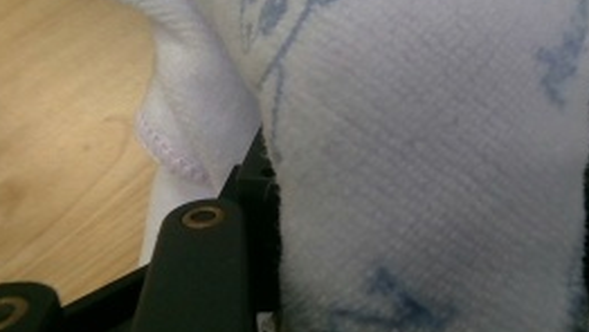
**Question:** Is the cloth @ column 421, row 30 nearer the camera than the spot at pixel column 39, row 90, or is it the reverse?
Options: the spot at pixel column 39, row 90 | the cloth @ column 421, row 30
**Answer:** the cloth @ column 421, row 30

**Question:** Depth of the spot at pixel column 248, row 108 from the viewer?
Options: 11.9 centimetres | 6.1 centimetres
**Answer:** 11.9 centimetres

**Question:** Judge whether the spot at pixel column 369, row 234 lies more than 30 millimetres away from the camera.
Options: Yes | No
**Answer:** Yes

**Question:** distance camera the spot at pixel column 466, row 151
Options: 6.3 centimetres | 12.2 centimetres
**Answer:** 6.3 centimetres

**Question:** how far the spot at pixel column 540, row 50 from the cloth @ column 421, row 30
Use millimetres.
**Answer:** 17 millimetres

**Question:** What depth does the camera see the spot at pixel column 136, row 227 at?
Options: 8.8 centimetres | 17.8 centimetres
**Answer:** 17.8 centimetres

